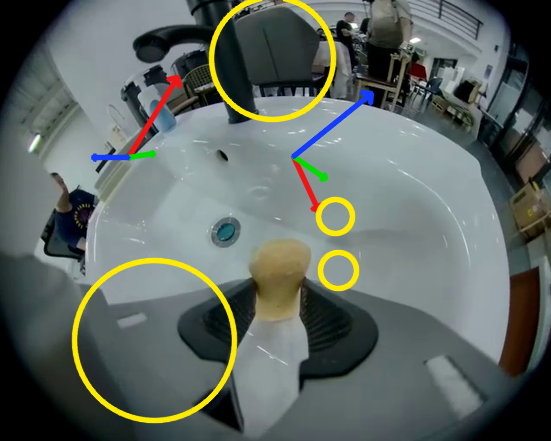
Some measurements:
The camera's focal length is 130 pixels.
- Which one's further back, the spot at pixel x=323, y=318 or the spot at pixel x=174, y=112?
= spot at pixel x=174, y=112
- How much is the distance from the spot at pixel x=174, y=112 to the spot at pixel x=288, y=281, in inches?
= 54.6
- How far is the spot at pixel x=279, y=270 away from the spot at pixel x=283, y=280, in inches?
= 0.3
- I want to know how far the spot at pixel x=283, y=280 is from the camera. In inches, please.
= 3.8
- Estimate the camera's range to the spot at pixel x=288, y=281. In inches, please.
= 3.8
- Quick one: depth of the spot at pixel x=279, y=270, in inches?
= 3.8
